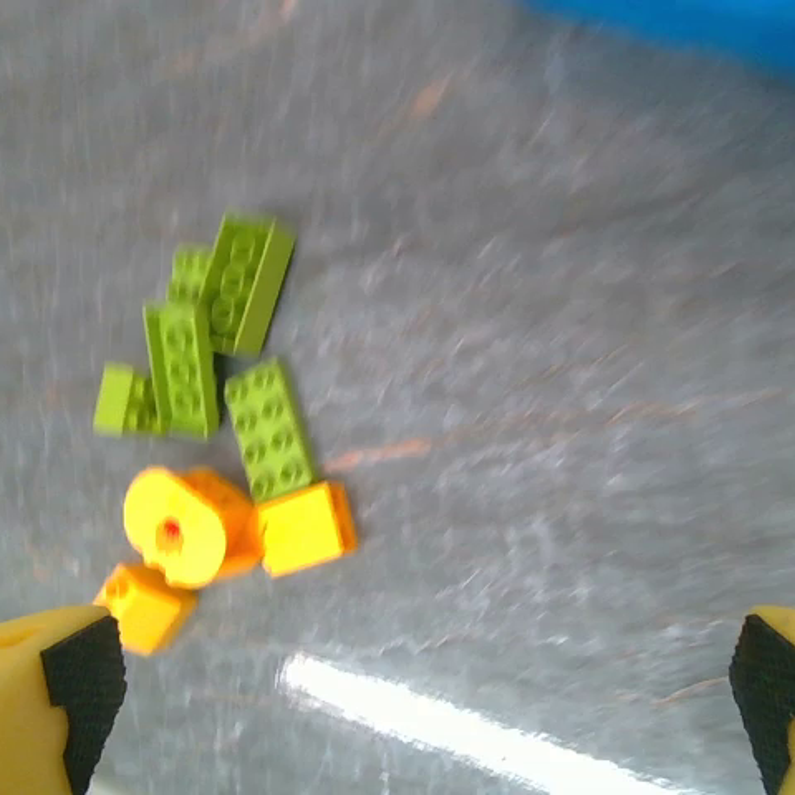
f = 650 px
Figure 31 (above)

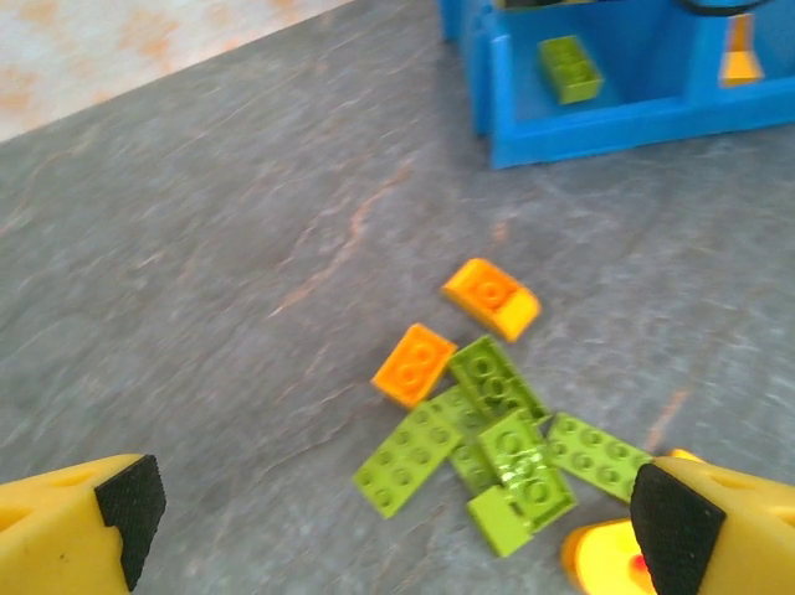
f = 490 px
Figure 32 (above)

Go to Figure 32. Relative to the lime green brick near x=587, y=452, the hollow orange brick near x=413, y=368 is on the left in the image.
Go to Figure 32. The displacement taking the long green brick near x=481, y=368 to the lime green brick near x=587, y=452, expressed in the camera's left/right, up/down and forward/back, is 6.0 centimeters right, 4.7 centimeters down and 2.1 centimeters back.
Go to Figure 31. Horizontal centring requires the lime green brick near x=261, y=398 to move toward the right.
